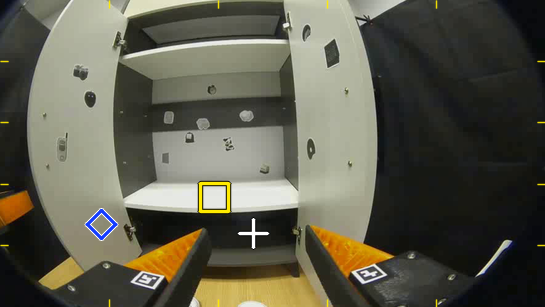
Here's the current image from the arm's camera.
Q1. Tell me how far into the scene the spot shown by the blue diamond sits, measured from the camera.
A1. roughly 11.5 in

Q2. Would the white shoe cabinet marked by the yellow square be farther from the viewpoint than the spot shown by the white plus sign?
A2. no

